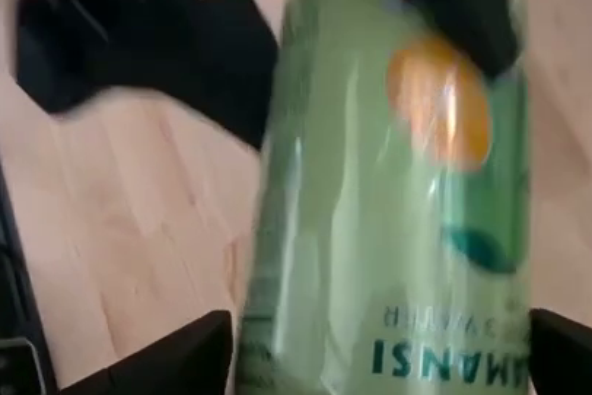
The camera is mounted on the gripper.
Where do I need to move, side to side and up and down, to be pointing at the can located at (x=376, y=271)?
4 mm to the left; 22 mm up
